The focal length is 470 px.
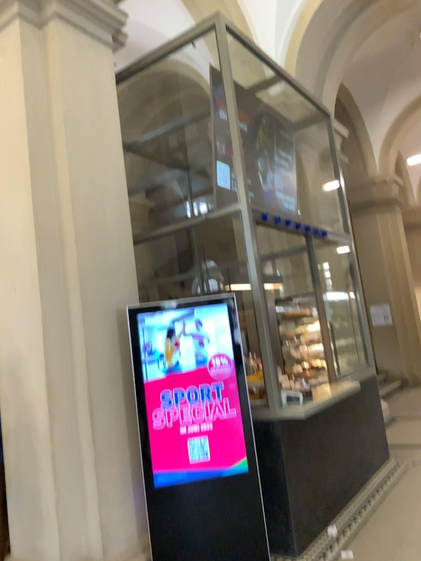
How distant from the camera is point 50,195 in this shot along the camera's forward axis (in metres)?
3.25

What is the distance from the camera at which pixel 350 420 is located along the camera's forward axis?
441 cm

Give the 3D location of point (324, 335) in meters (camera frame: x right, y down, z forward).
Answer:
(1.07, 0.53, 4.47)

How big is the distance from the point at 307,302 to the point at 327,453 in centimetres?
131

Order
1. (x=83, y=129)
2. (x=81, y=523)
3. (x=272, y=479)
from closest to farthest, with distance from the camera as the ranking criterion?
(x=81, y=523) < (x=272, y=479) < (x=83, y=129)

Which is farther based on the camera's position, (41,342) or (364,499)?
(364,499)

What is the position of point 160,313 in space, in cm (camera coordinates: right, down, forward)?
(-35, 23, 319)

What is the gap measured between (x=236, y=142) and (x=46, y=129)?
144 cm

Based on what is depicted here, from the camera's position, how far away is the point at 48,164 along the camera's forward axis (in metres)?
3.29

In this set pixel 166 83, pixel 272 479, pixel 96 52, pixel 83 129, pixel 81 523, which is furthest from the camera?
pixel 166 83

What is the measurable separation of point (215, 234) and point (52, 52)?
1.93m

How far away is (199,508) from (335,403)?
1618 mm

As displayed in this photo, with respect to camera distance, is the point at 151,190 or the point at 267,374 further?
the point at 151,190

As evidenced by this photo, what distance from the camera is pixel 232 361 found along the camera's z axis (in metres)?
3.19

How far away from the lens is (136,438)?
10.4 ft

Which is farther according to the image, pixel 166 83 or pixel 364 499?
pixel 166 83

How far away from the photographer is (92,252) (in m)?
3.24

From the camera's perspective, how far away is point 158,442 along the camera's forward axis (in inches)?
120

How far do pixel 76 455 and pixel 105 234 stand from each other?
59.0 inches

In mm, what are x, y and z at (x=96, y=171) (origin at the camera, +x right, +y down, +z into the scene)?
(-832, -783, 3426)

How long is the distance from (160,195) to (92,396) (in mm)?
2099

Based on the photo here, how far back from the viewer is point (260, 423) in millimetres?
3197

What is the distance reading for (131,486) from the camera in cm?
306
